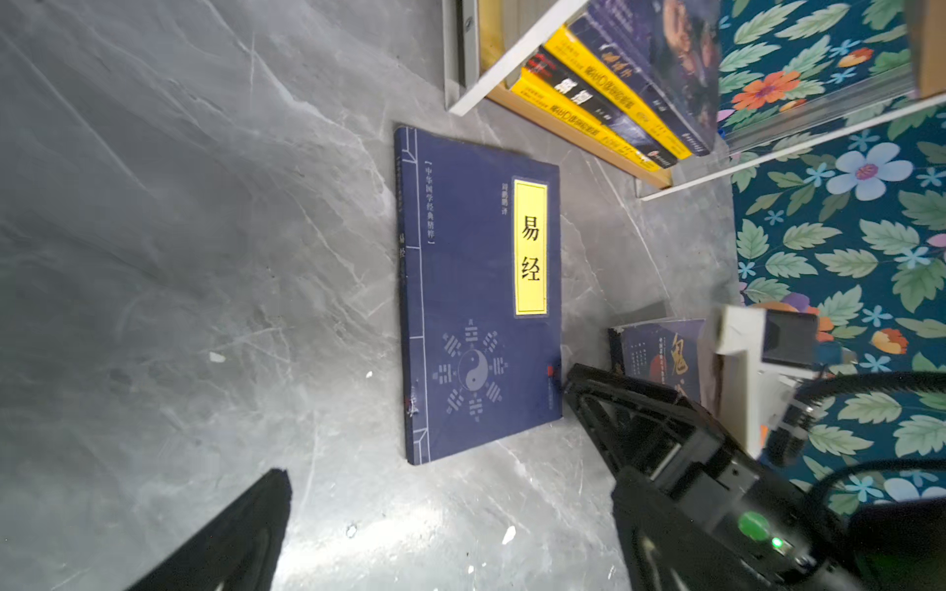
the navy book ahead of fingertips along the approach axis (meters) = 0.13
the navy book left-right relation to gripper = right
